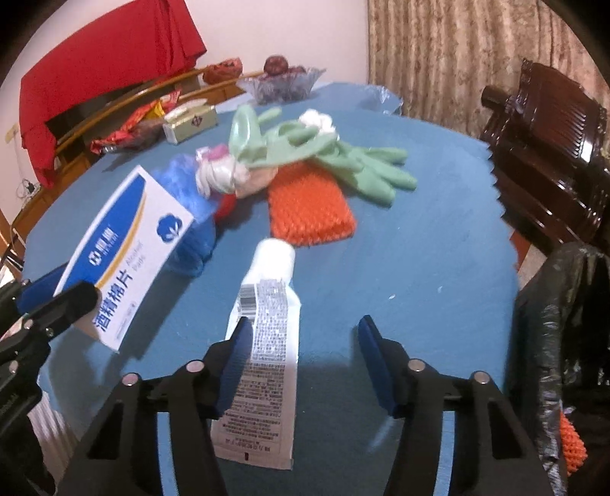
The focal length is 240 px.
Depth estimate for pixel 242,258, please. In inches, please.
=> 7.0 inches.
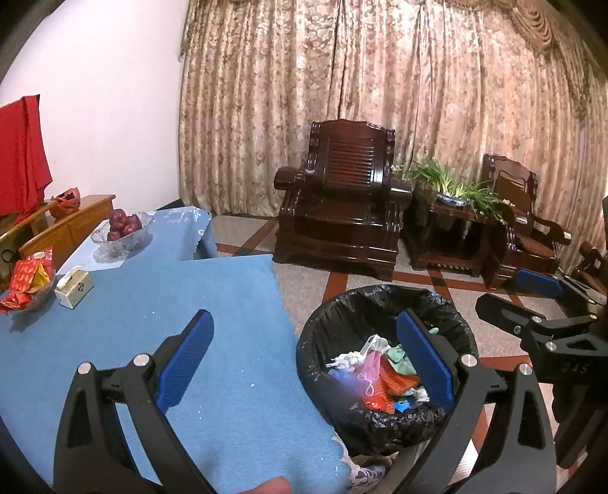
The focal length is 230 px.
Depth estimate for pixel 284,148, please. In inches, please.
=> 83.3 inches.
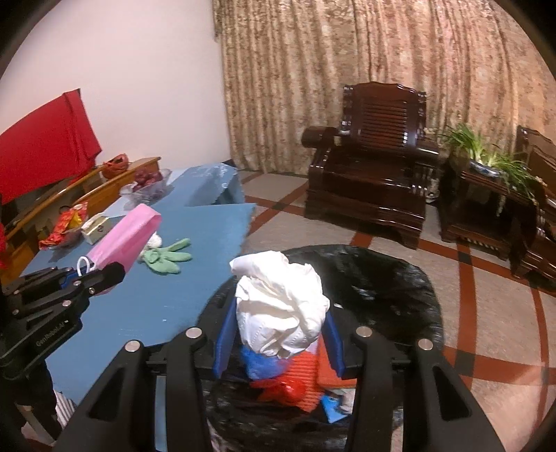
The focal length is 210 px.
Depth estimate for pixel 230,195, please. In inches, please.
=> 47.7 inches.
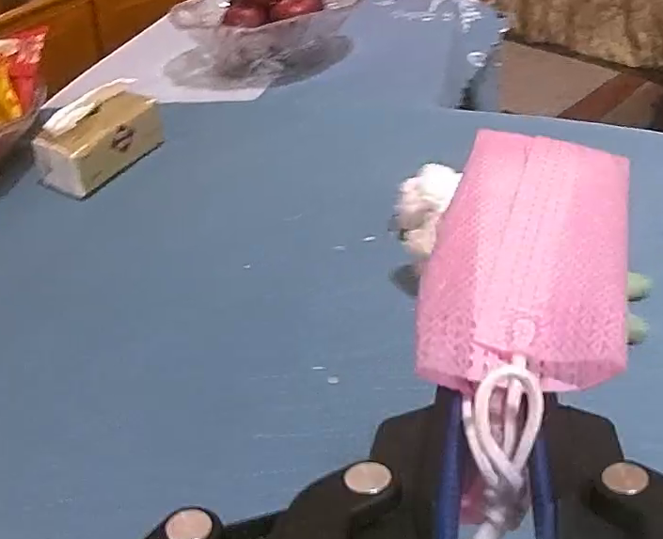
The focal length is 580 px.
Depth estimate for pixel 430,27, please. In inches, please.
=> 33.0 inches.
